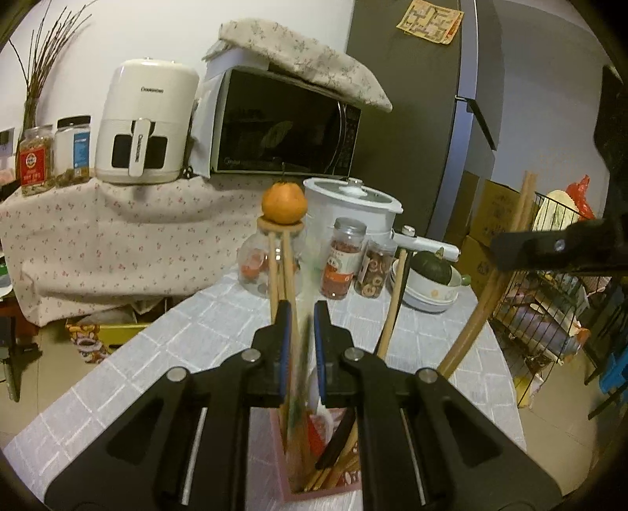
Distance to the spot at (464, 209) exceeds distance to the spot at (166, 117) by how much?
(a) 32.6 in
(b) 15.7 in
(b)
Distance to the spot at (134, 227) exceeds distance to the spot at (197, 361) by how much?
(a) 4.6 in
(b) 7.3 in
(b)
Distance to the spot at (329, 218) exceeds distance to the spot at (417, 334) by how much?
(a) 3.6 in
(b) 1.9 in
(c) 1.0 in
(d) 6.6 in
(a)
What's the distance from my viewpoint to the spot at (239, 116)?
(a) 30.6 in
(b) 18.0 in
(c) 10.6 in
(b)
